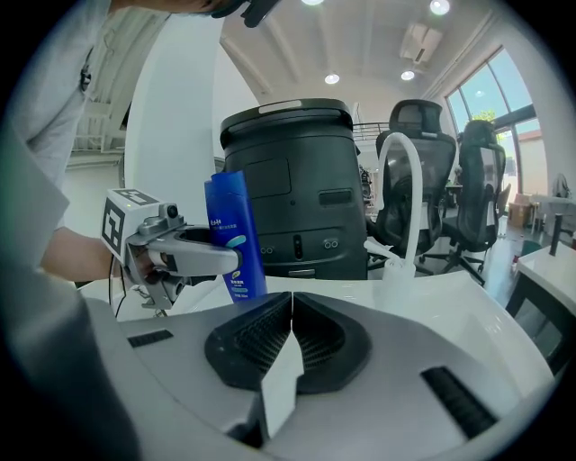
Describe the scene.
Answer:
A fisheye view shows a bright indoor workspace with a white table, where a gripper with a square black-and-white marker is at a blue bottle. A large black bin-like container stands behind it, next to a curved white tube. Office chairs and large windows are in the background.
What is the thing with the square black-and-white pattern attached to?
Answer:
It is attached to a gripper device.
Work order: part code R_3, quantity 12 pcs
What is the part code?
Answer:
R_3
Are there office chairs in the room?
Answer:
Yes, there are black office chairs in the background.
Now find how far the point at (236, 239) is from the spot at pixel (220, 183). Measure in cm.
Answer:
about 6.0 centimetres
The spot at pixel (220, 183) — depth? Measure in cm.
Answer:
about 12.7 centimetres
